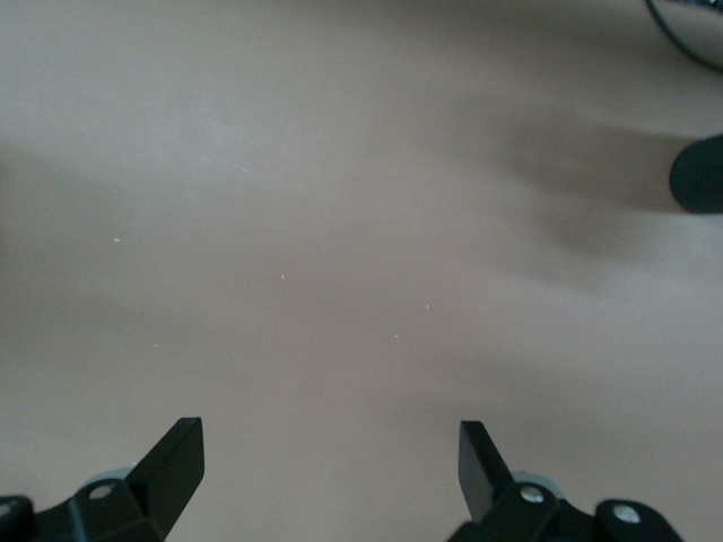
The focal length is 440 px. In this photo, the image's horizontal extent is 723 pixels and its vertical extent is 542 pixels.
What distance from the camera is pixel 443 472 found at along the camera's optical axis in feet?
1.949

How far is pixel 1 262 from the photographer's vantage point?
22.28 inches

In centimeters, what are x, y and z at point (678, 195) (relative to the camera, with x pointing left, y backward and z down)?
(-39.2, -54.1, -9.6)

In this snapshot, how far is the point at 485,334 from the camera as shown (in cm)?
57.3

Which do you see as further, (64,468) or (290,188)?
(64,468)

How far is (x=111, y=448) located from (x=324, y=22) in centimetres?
62.8

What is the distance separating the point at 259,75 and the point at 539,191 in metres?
0.379

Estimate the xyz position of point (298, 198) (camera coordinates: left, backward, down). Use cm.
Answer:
(8.3, -55.4, -9.4)

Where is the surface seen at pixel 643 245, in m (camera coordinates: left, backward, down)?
(-0.359, -0.558, -0.035)

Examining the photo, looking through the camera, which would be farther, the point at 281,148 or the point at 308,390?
the point at 308,390

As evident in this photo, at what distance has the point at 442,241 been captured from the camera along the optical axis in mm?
559

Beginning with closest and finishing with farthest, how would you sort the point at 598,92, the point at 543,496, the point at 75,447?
1. the point at 543,496
2. the point at 598,92
3. the point at 75,447

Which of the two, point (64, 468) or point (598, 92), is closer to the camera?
point (598, 92)

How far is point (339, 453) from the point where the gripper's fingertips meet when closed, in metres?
0.467

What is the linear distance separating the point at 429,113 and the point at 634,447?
523 mm

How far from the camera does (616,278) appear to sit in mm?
563

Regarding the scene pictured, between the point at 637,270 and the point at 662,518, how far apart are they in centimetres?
55.3

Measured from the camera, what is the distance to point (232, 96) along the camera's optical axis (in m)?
0.540

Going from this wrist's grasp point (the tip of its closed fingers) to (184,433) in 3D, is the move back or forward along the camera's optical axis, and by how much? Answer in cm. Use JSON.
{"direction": "back", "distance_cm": 2.8}

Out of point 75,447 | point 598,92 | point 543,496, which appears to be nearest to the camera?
point 543,496

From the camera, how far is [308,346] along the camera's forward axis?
1.888ft

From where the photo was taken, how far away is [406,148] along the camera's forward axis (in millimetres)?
546

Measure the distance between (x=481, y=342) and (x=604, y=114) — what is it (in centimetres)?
32.6

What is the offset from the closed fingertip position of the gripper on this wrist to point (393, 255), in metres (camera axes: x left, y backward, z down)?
(-0.048, -0.398, -0.082)

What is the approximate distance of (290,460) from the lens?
0.594m

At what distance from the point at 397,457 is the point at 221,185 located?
1.404ft

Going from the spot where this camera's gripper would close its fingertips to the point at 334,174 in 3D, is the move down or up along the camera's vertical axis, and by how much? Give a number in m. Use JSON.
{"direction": "up", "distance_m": 0.183}
